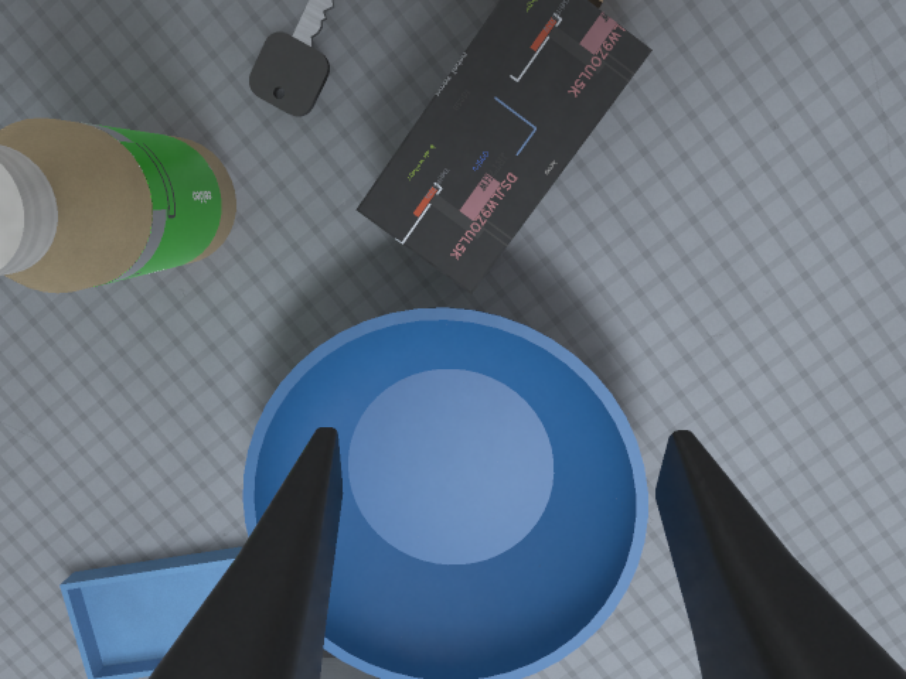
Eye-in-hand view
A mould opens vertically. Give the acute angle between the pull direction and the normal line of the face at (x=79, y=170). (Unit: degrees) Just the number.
67

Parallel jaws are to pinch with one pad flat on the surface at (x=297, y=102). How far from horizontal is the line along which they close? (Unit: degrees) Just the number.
90

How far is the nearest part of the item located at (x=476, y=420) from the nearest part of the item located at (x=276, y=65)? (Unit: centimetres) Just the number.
7.8

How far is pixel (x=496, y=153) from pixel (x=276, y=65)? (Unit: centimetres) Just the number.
9.5

